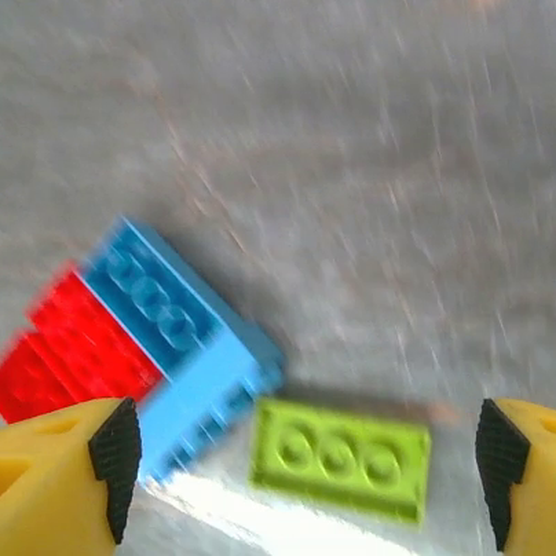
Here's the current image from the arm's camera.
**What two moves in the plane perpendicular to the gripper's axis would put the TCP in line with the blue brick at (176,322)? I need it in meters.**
Left by 0.051 meters; down by 0.055 meters

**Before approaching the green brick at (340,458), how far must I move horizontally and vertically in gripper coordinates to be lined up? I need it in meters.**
Right by 0.012 meters; down by 0.091 meters

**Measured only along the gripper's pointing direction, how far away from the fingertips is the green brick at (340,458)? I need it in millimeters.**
69 millimeters

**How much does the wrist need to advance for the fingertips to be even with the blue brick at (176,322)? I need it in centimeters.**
10.2 centimeters

